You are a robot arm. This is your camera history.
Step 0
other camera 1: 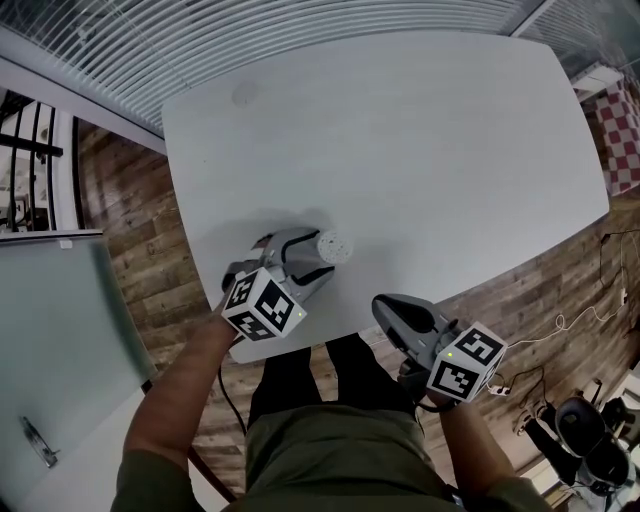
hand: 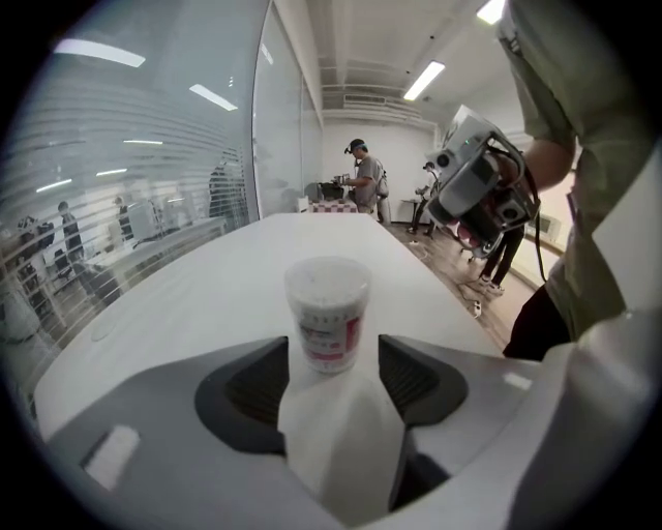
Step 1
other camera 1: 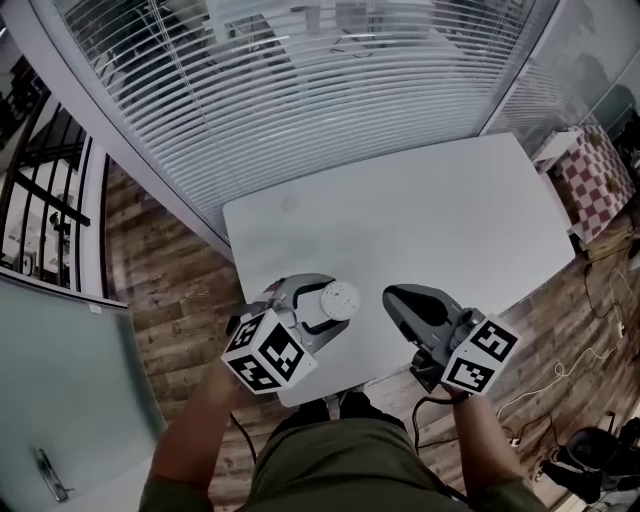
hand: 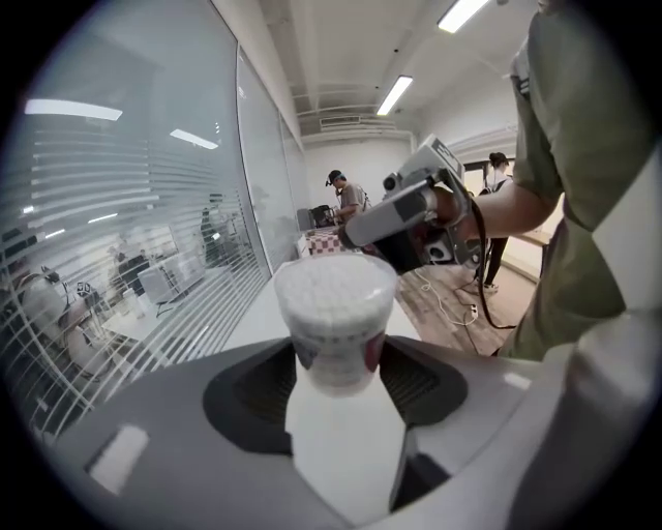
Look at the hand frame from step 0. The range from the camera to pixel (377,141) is 298.7 cm.
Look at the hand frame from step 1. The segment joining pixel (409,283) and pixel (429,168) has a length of 196.7 cm.
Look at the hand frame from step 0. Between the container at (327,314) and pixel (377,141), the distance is 420.0 cm.
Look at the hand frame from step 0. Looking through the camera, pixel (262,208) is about 78.5 cm away.
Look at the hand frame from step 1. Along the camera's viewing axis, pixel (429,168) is 13.7 cm out.
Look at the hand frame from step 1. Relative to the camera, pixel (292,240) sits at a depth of 148.6 cm.
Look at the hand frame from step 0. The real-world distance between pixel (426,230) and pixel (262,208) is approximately 381.7 cm.
